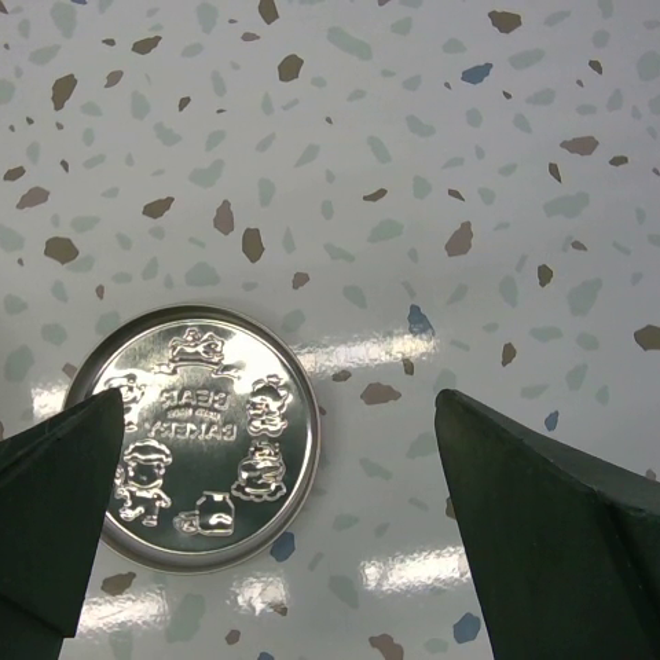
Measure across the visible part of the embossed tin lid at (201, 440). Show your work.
True size ≈ 13.9 cm
Edge pixels: (164, 308), (235, 561)
Size in pixels = √((235 − 164)² + (561 − 308)²) = 263 px
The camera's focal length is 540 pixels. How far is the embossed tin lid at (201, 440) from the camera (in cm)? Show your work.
Distance from the camera = focal length × true size / size in pixels = 540 × 13.9 / 263 = 28.5 cm
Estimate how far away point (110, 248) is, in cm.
31.2
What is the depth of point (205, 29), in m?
0.330
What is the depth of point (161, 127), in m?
0.322
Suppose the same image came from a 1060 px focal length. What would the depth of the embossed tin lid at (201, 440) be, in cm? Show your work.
Distance from the camera = focal length × true size / size in pixels = 1060 × 13.9 / 263 = 56.0 cm
